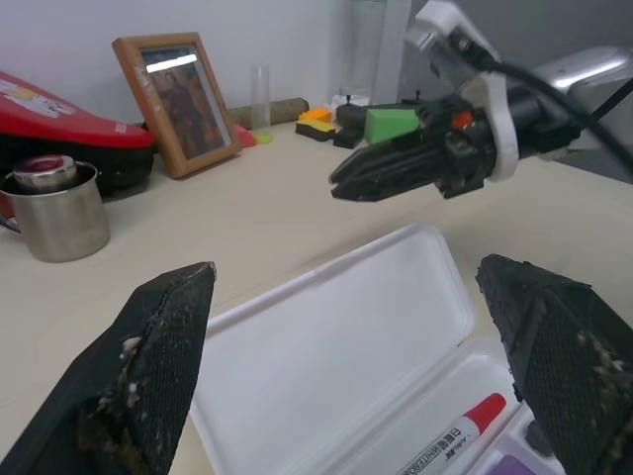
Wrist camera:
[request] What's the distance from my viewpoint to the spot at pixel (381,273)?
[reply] 25.3 cm
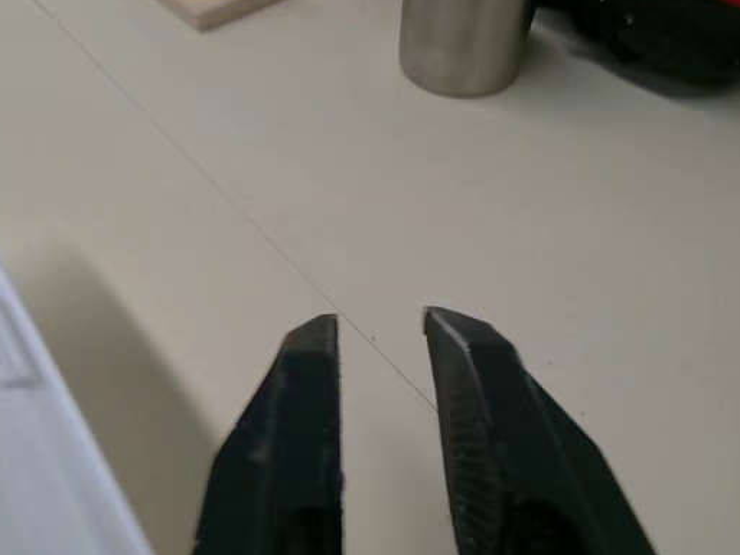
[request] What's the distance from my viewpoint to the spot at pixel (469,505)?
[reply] 7.2 cm
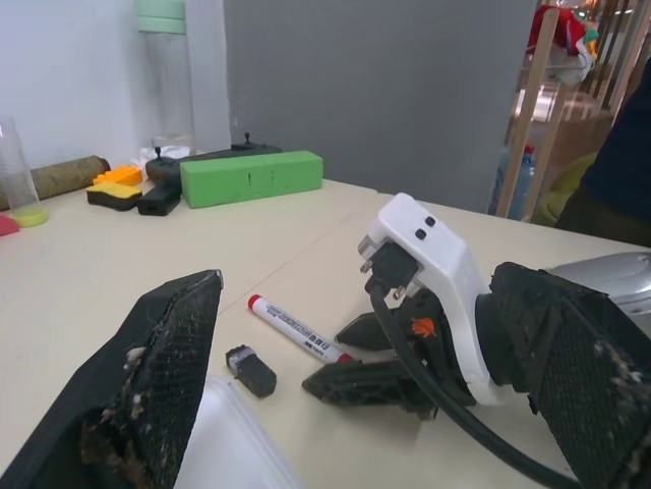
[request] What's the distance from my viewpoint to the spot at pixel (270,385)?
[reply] 25.3 cm
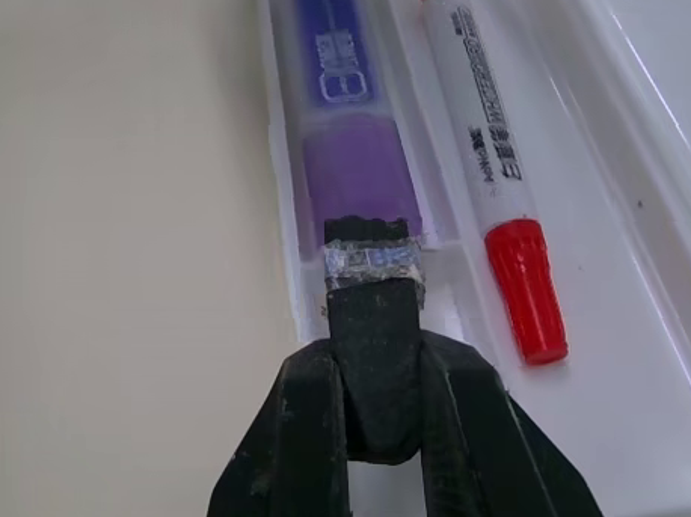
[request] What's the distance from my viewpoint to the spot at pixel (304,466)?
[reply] 6.5 cm
